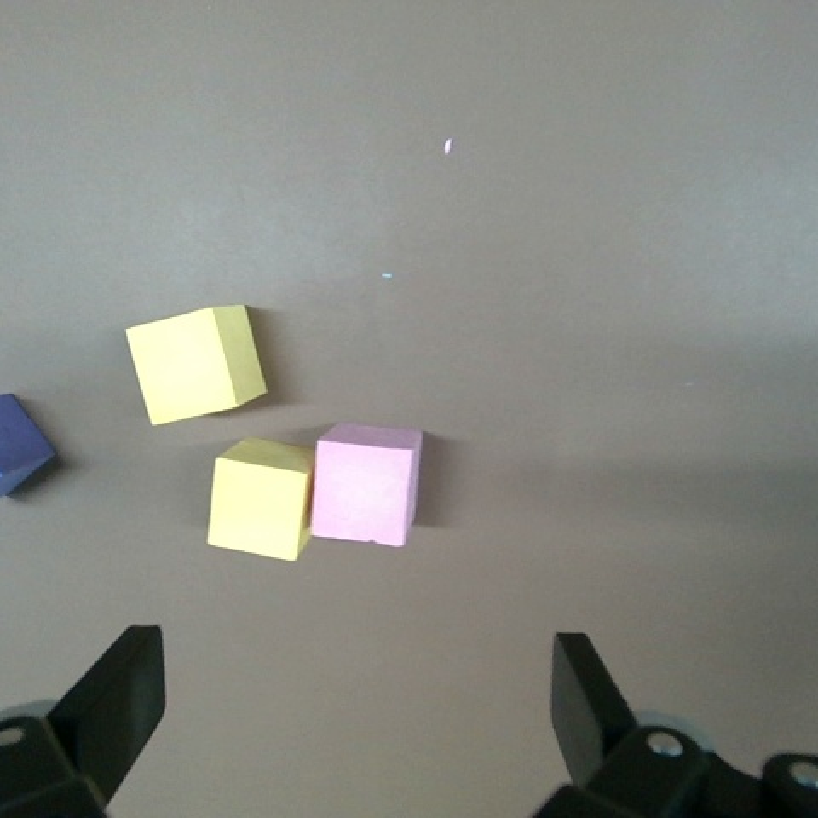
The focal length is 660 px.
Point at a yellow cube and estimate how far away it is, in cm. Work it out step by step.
Position in the image: (196, 358)
Endpoints: (139, 378), (254, 349)
Size in the image = √((254 - 139)² + (378 - 349)²) = 119 px
Real size ≈ 7.8 cm
Distance from the camera = focal length · real size / size in the image = 660 · 7.8 / 119 = 43.3 cm
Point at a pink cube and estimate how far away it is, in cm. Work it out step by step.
Position in the image: (367, 464)
Endpoints: (314, 478), (415, 489)
Size in the image = √((415 - 314)² + (489 - 478)²) = 102 px
Real size ≈ 6.4 cm
Distance from the camera = focal length · real size / size in the image = 660 · 6.4 / 102 = 41.4 cm
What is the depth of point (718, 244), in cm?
41.9
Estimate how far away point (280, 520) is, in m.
0.422
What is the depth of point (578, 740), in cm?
12.7
